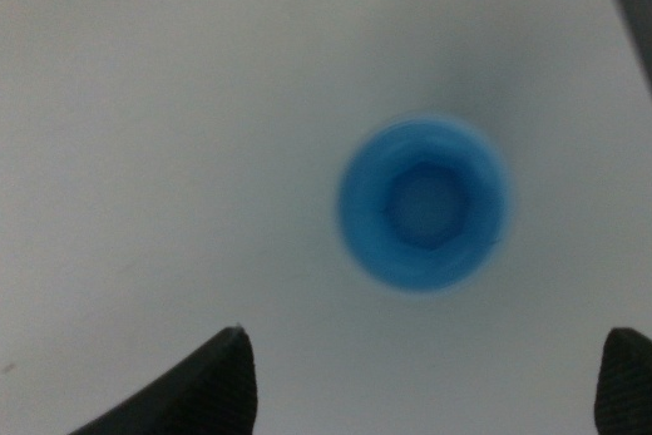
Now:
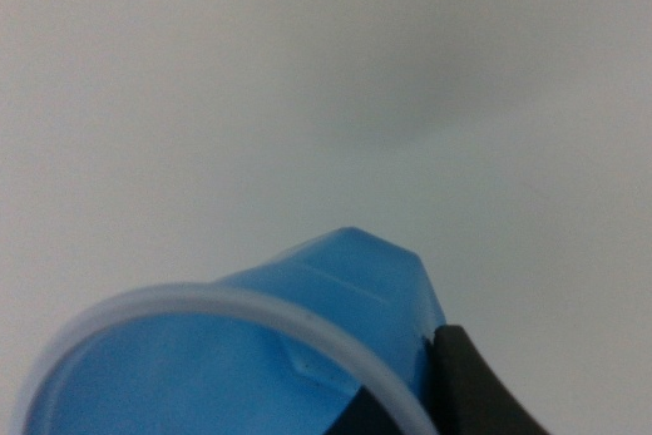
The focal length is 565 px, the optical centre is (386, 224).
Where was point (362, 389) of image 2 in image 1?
on the gripper
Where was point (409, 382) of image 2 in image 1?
on the gripper
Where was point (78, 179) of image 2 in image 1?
[141, 146]
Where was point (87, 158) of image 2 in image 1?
[147, 130]
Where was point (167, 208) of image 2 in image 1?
[202, 160]
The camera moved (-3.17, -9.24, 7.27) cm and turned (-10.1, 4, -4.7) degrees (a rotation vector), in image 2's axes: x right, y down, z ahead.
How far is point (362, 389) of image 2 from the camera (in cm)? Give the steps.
Match in image 1: it moves with the camera, so can't triangulate
Depth ≈ 9.1 cm
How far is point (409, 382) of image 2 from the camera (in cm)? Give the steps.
Match in image 1: it moves with the camera, so can't triangulate
Depth ≈ 9.2 cm
